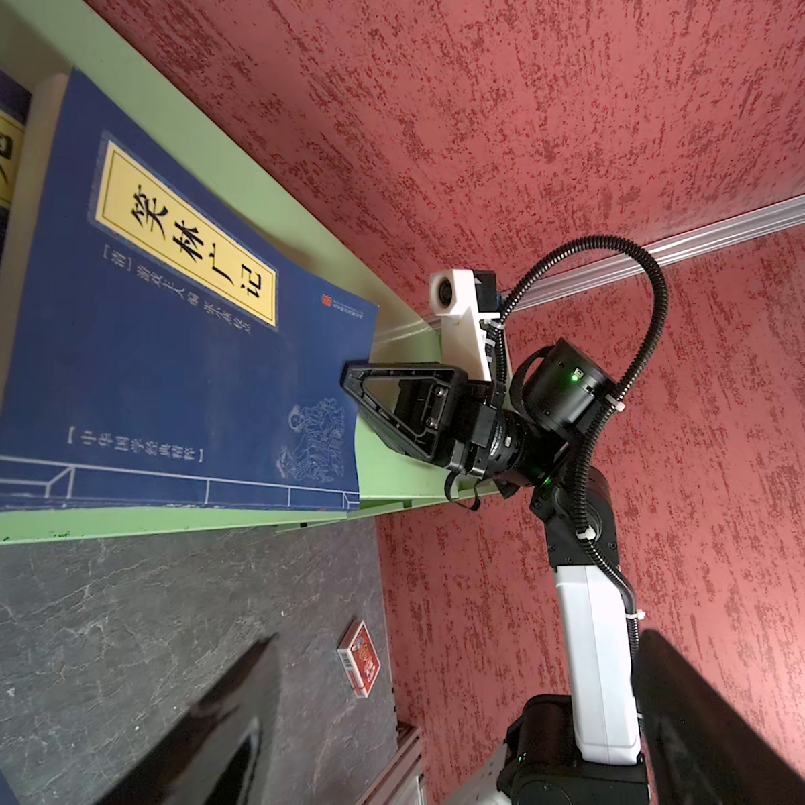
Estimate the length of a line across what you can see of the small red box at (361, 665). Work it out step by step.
True size ≈ 9.7 cm
Opposite edges: (348, 629), (370, 688)
Size in pixels = sqrt((370 - 348)^2 + (688 - 629)^2) = 63 px
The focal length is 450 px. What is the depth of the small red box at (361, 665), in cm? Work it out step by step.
Distance = focal length * true size / size in pixels = 450 * 9.7 / 63 = 69.3 cm
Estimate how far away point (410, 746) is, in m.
0.825
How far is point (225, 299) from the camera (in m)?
0.204
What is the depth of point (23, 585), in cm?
35.2
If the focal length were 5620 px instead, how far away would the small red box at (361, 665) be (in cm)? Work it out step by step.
Distance = focal length * true size / size in pixels = 5620 * 9.7 / 63 = 865.3 cm
